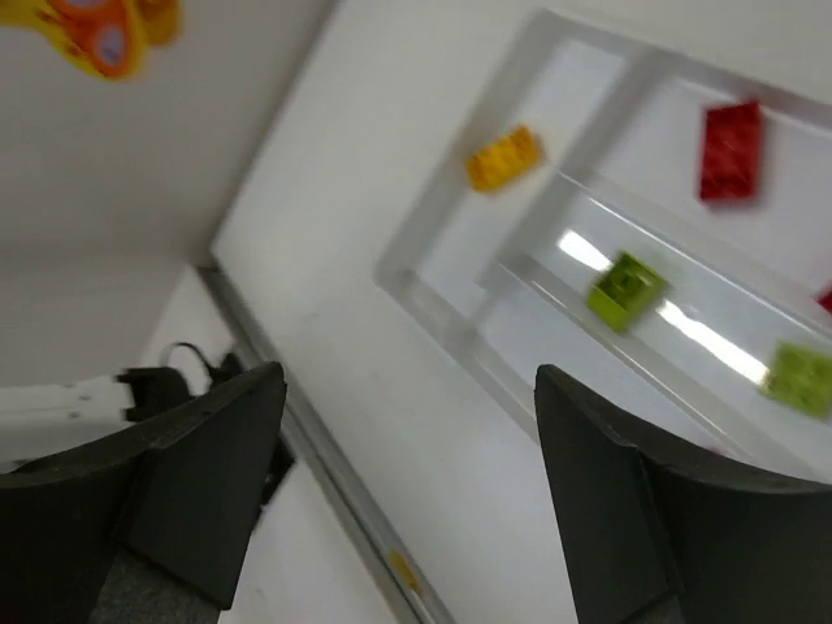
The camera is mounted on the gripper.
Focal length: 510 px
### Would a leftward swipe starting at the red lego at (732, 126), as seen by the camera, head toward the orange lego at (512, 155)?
Yes

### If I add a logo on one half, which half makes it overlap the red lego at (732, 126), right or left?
Right

